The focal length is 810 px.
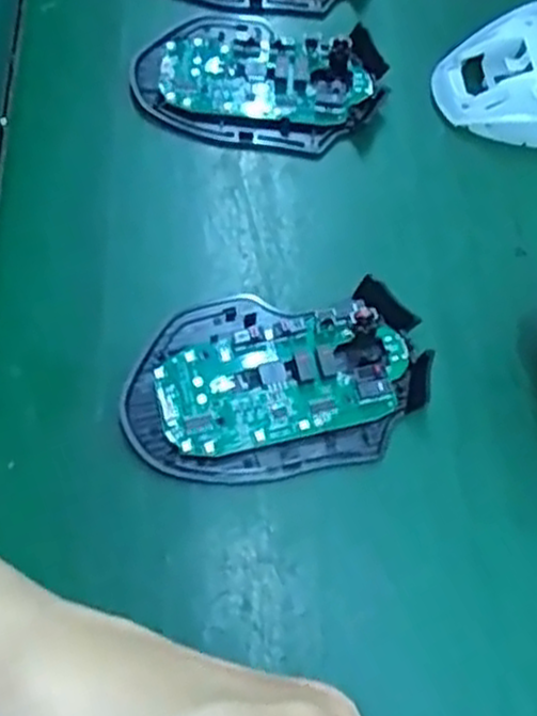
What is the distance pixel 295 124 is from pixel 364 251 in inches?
2.83

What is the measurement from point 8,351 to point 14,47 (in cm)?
16.2

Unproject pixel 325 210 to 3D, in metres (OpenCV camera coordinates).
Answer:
(0.025, -0.066, 0.353)

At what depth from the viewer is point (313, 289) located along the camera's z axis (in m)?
0.340

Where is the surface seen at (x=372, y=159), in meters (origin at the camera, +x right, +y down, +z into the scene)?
(0.047, -0.091, 0.362)

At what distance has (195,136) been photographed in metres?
0.364

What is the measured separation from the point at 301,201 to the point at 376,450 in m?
0.116

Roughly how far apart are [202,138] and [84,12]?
101 mm

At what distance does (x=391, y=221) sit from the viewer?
1.145 ft

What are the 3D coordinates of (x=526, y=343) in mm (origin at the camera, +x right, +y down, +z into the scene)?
(107, -7, 335)

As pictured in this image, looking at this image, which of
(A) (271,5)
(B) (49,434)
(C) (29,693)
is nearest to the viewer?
(C) (29,693)

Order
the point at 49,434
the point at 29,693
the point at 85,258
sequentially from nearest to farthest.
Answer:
1. the point at 29,693
2. the point at 49,434
3. the point at 85,258

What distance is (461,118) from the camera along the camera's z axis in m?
0.366

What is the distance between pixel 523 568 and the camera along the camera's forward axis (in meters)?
0.308

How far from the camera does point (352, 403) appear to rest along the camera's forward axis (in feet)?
1.020

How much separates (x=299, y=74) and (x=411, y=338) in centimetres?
13.9

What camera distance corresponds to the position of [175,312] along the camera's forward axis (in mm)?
329

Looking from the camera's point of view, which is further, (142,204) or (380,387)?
(142,204)

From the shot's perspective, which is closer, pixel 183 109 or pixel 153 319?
pixel 153 319

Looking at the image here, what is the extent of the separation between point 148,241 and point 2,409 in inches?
3.56

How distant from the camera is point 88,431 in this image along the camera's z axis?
0.310 meters

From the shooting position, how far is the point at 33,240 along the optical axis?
34.8 centimetres

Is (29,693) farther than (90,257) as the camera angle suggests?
No
